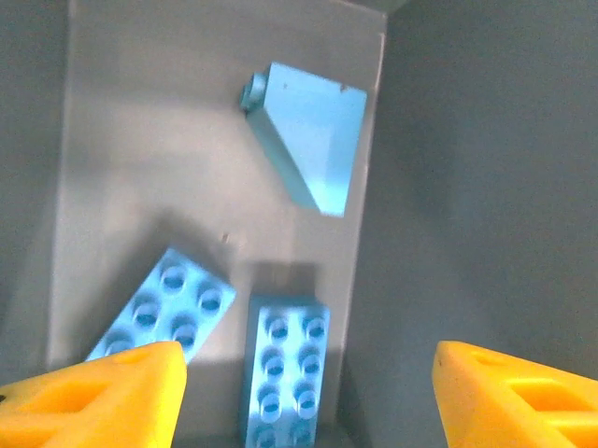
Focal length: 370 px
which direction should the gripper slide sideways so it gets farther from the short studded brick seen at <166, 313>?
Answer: Right.
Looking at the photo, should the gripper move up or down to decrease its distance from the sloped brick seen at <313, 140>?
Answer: Up.
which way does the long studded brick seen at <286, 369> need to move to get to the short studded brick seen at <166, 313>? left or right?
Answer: Left.
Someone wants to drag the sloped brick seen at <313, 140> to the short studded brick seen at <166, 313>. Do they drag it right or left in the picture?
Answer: Left.
